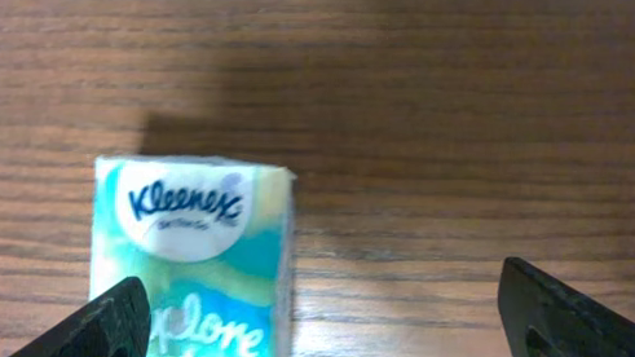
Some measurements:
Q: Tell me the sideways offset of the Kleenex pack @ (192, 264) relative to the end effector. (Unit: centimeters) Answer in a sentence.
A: The left/right gap between the gripper fingers and the Kleenex pack @ (192, 264) measures 2.8cm to the left.
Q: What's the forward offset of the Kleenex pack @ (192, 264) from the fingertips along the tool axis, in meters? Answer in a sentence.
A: Moving straight along its axis, the tool tip reaches the level of the Kleenex pack @ (192, 264) after 0.009m.
